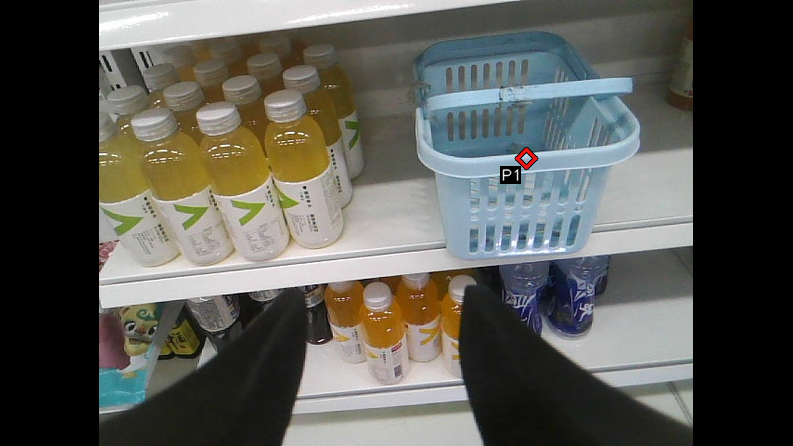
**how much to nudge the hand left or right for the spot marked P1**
It's 12.5 cm right.

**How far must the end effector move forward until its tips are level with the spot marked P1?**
Close to 27.6 cm.

